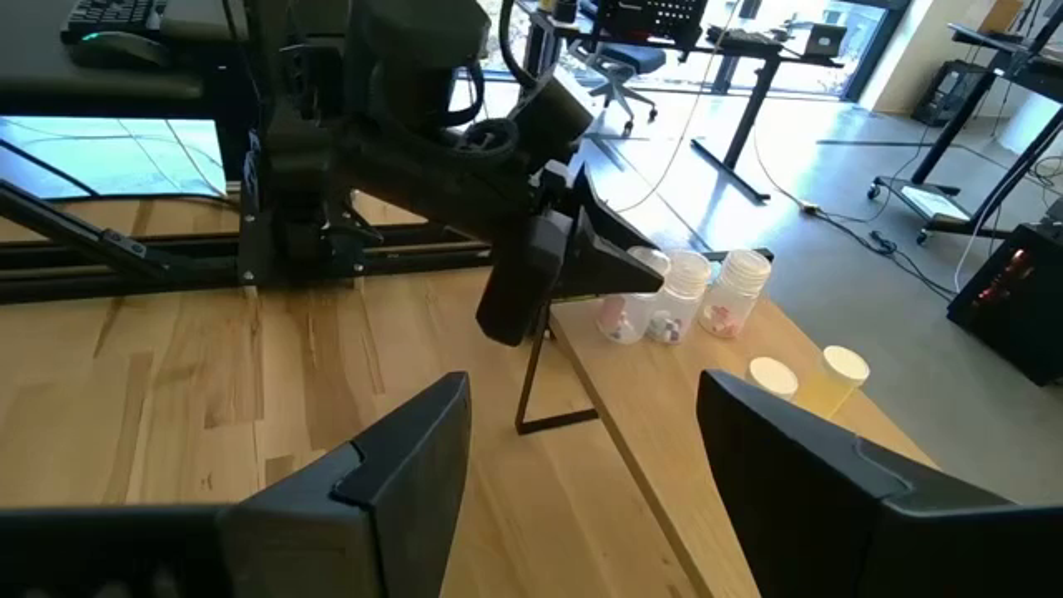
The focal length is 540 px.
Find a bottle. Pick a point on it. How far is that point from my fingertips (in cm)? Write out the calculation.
Where the fingertips would meet: at (595, 391), depth ~ 10.9 cm
Bottle: at (733, 296), depth ~ 38.5 cm
Ahead = object depth - fingertip depth = 38.5 - 10.9 = 27.6 cm
Right of the fingertips ~ 12.5 cm
Down from the fingertips ~ -2.1 cm
Straight-line distance = sqrt(ahead**2 + right**2 + down**2) = sqrt(27.6**2 + 12.5**2 + (-2.1)**2) = 30.4 cm
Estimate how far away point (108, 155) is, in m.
0.696
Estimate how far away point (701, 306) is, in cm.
40.2
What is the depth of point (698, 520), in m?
0.281
